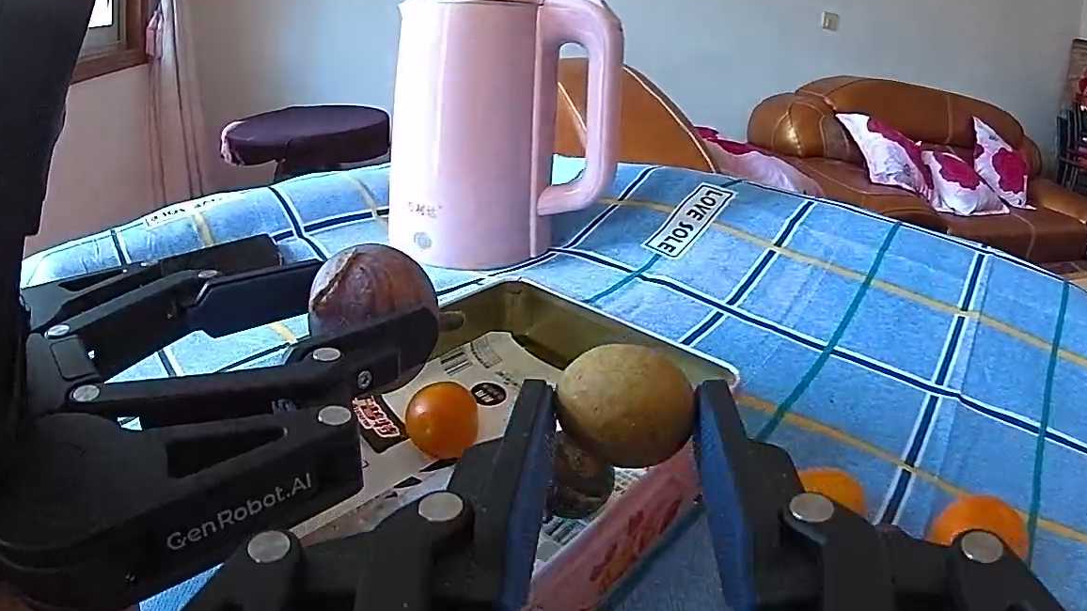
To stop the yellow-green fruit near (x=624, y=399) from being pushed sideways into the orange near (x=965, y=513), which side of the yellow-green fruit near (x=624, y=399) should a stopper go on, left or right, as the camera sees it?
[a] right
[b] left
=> a
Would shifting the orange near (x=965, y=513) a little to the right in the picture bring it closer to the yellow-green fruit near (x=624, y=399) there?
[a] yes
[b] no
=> b
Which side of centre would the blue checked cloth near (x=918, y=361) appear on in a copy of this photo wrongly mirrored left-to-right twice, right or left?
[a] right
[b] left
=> a
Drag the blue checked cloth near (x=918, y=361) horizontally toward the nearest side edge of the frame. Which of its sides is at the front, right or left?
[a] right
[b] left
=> a
